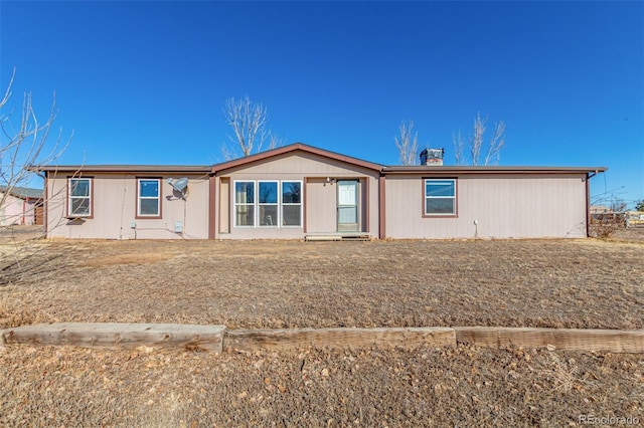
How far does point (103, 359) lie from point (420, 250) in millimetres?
6655

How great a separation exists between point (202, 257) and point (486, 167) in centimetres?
926

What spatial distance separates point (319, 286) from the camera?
13.5 feet

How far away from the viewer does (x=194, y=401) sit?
193 centimetres

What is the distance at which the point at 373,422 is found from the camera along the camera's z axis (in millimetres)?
1750

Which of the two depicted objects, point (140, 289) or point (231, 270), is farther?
point (231, 270)

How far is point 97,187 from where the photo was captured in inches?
395

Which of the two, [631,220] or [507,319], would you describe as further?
[631,220]

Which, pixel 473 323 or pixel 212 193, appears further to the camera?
pixel 212 193

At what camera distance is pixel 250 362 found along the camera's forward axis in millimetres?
2354

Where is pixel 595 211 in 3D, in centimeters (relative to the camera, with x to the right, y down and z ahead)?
(1212, -11, 1327)

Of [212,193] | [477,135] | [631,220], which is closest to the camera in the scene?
[212,193]

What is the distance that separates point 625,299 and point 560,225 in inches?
330

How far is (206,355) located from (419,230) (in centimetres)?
899

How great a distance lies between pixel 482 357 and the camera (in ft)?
7.84

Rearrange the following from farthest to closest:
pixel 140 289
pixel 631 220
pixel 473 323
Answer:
pixel 631 220 > pixel 140 289 > pixel 473 323

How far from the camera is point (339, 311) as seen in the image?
3.12 metres

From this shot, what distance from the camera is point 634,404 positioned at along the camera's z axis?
1.88 m

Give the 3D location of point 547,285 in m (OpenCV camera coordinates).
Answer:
(3.09, 0.98, 4.09)

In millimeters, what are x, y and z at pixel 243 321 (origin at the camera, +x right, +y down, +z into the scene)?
(-761, 1032, 2881)

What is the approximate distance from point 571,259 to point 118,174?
41.9ft

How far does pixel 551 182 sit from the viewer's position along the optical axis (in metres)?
10.3

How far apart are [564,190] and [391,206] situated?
596 cm
